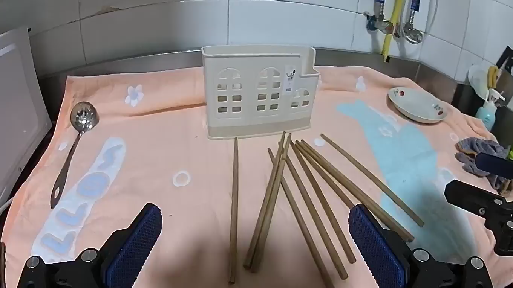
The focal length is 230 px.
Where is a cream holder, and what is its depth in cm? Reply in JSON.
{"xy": [259, 93], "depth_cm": 35.3}
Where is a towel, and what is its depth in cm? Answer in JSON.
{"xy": [163, 160], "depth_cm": 33.0}
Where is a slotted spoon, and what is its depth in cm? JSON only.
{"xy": [76, 138], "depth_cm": 35.9}
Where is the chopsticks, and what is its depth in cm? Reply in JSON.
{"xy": [295, 209], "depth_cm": 26.8}
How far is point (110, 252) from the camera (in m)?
0.064
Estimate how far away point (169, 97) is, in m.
0.448
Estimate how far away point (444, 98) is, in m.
0.540
